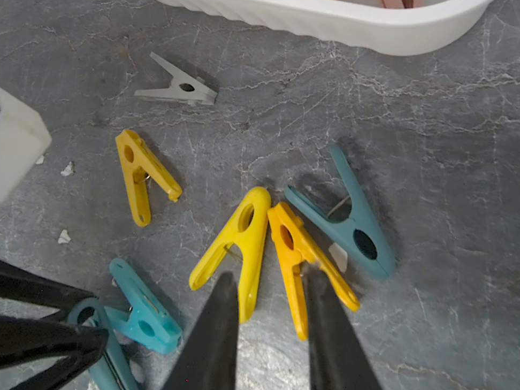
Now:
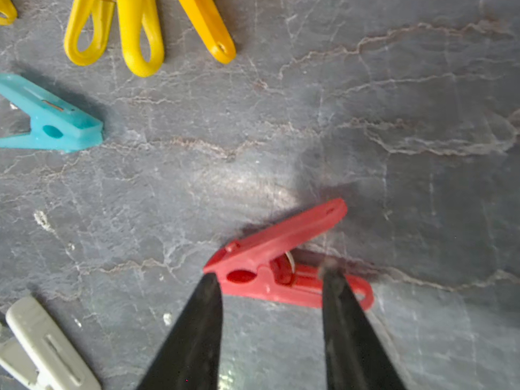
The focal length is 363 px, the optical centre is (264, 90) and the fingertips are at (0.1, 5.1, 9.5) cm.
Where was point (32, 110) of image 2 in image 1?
[135, 303]
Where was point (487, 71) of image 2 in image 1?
out of view
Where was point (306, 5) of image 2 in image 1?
[367, 320]
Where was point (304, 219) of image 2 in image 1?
out of view
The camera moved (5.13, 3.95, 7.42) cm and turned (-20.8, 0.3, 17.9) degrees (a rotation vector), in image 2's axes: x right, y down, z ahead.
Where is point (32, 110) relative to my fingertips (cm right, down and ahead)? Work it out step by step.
In image 1: (135, 303)
Lens distortion: small
With the camera's turn undone = (135, 303) rotated by (20.8, -0.3, -17.9) degrees = (194, 178)
Shift in x = 194 - 32 = 162 px
Pixels from centre = 194 - 264 = -70 px
Depth = (focal length · move right - pixels from centre · move ahead) / shift = (363 · 5.13 - (-70) · 7.42) / 162 = (1862.19 - (-519.4)) / 162 = 2381.59 / 162 = 14.7 cm
Right of the camera = (x - centre x) · depth / focal length = (32 - 264) · 14.7 / 363 = -9.4 cm
Down from the camera = (y - centre y) · depth / focal length = (110 - 90) · 14.7 / 363 = 0.8 cm
From the fingertips = (right, down, depth) - fingertips = (-9.4, 0.8, 14.7) - (0.1, 5.1, 9.5) = (-9.5, -4.3, 5.2) cm
Would the fingertips close on that exact spot? no
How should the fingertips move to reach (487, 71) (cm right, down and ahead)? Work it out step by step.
In image 1: out of view, so can't triangulate
Depth by eye ≈ 9.8 cm
Right of the camera = (x - centre x) · depth / focal length = (487 - 264) · 9.8 / 363 = 6.0 cm
Down from the camera = (y - centre y) · depth / focal length = (71 - 90) · 9.8 / 363 = -0.5 cm
From the fingertips = (right, down, depth) - fingertips = (6.0, -0.5, 9.8) - (0.1, 5.1, 9.5) = (5.9, -5.6, 0.3) cm
Would the fingertips close on that exact spot? no
